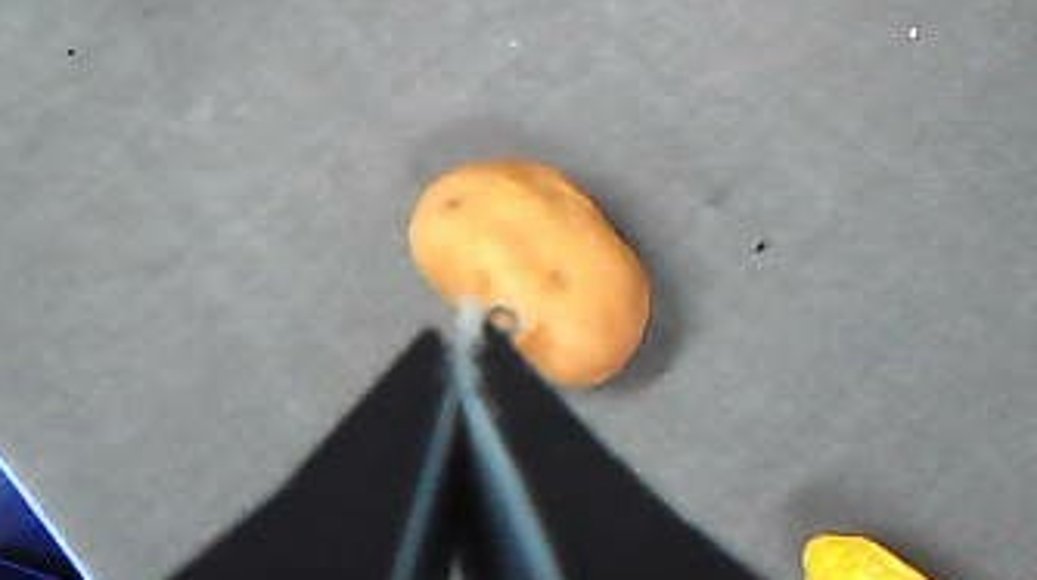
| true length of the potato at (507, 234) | 9.0 cm |
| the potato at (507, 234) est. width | 5.0 cm |
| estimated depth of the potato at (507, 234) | 47.1 cm |
